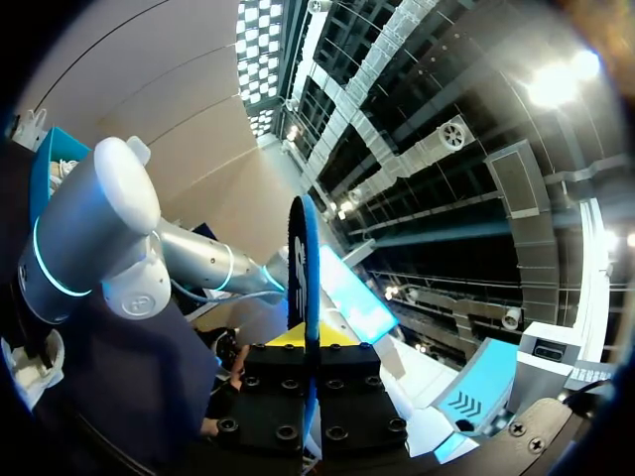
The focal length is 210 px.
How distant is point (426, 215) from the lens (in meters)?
5.175

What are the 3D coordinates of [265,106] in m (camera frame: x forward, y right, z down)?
(5.671, -1.634, -4.442)

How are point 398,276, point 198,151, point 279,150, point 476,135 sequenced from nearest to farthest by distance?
point 198,151
point 476,135
point 398,276
point 279,150

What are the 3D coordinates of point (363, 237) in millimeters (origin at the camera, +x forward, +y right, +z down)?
(8026, 1867, -205)

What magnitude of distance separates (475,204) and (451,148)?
158.4cm

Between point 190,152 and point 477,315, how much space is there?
7.276 metres

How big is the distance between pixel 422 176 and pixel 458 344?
5.532 m

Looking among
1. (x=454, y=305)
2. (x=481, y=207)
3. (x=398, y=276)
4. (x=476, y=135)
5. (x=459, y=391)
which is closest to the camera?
(x=459, y=391)

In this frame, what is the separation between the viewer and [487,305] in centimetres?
398.7

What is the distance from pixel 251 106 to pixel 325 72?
267.0cm

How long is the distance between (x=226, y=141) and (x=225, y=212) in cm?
88.4

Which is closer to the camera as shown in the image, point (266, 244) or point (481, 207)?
point (266, 244)

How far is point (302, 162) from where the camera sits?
760.9 cm

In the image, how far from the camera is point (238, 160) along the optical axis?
2.396 metres

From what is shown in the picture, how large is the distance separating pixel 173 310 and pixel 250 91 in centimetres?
642.5

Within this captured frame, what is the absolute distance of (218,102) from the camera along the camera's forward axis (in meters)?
1.769

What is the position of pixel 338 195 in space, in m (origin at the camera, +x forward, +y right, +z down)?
(7.629, 0.862, -1.740)

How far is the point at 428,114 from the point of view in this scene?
322.5cm

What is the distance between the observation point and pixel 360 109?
13.762 ft

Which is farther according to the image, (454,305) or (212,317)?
(454,305)

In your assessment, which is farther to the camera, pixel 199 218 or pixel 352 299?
pixel 199 218

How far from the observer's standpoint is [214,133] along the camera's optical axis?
200.6cm

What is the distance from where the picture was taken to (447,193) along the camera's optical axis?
4190 mm
